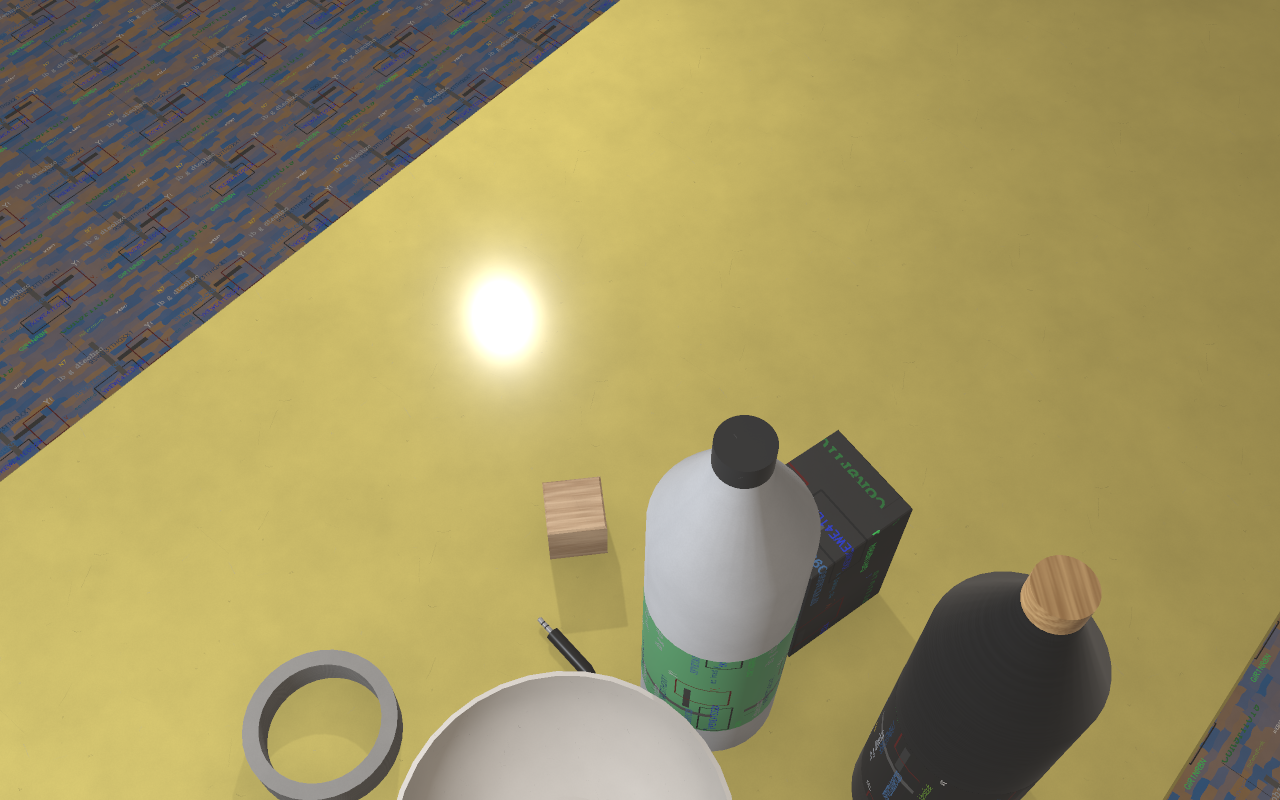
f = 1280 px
[INFO] depth to the bottle at 992,689: 578 mm
[INFO] the point at 879,434 vs the point at 261,231 closest: the point at 879,434
[INFO] the plug at 567,648 depth: 845 mm
[INFO] the bottle at 992,689 → the point at 1054,27 length: 803 mm
[INFO] more distant of the point at 920,515 / the point at 1054,27: the point at 1054,27
[INFO] estimated depth of the point at 628,22: 1183 mm
